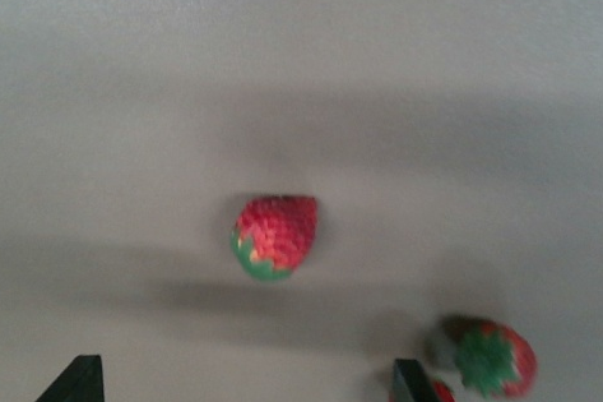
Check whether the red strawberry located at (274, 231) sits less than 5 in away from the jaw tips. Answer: yes
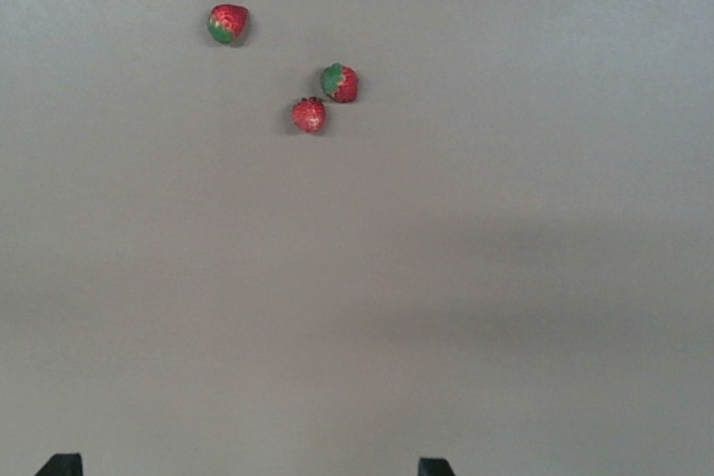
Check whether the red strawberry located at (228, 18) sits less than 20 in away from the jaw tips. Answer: yes
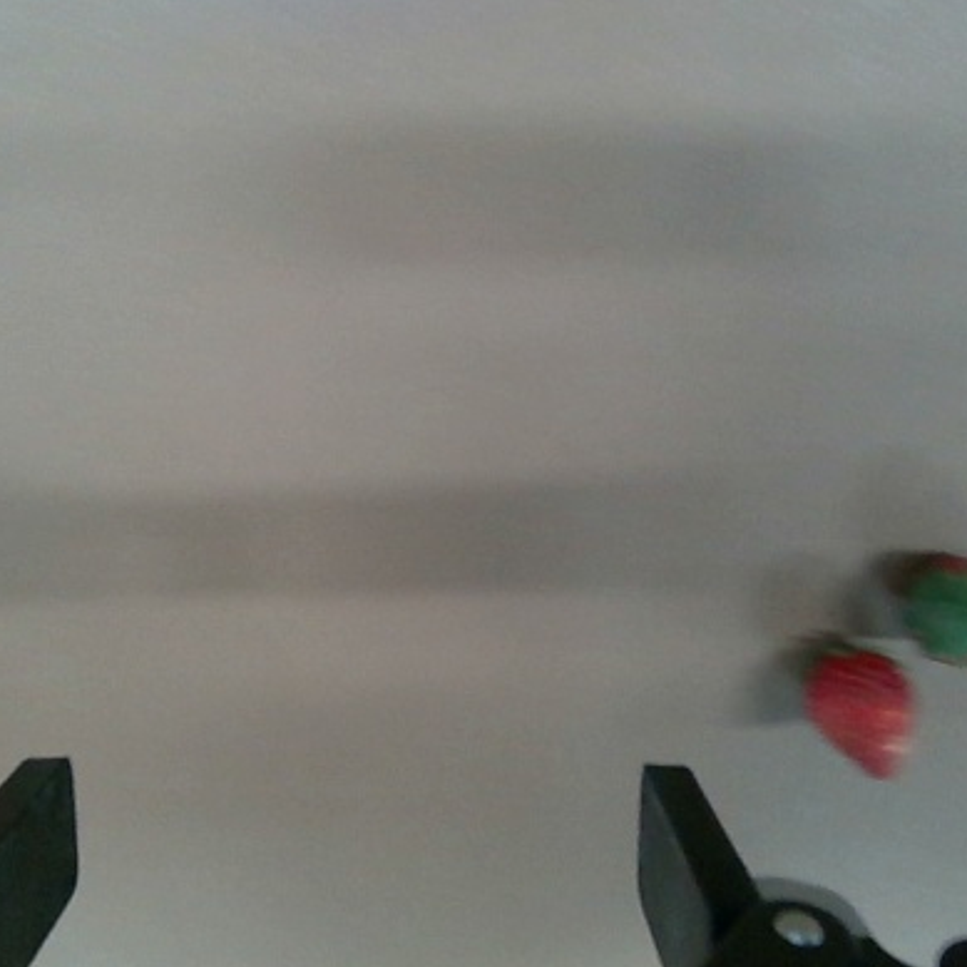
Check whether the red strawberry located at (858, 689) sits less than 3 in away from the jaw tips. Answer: no
